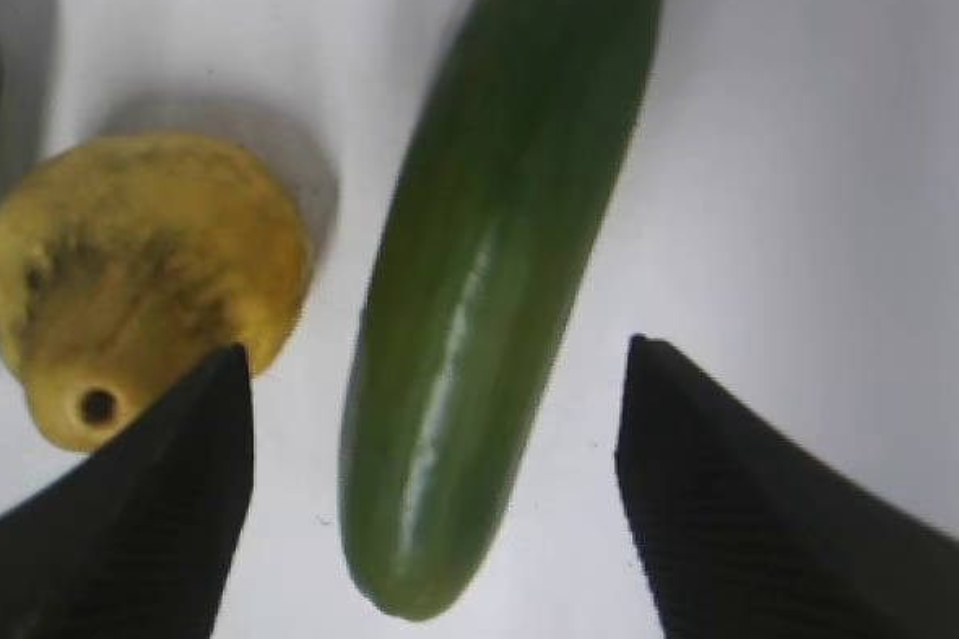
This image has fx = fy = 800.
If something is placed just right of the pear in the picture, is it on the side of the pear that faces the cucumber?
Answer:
yes
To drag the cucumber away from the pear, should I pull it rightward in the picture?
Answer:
yes
